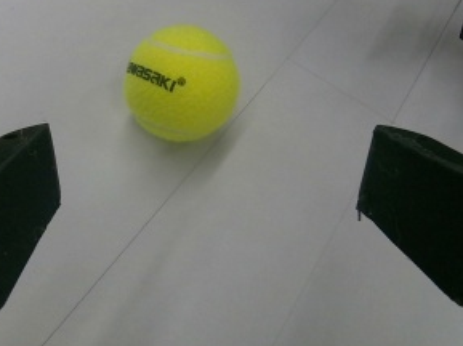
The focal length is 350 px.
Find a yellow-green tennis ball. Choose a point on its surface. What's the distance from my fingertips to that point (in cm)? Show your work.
Where the fingertips would meet: pixel (202, 156), depth ~ 10.8 cm
Yellow-green tennis ball: pixel (181, 84), depth ~ 17.5 cm
Ahead = object depth - fingertip depth = 17.5 - 10.8 = 6.7 cm
Right of the fingertips ~ -0.8 cm
Down from the fingertips ~ -3.9 cm
Distance = sqrt(ahead**2 + right**2 + down**2) = sqrt(6.7**2 + (-0.8)**2 + (-3.9)**2) = 7.8 cm
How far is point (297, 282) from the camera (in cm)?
19.6
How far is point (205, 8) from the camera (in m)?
0.292
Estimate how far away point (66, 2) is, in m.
0.274
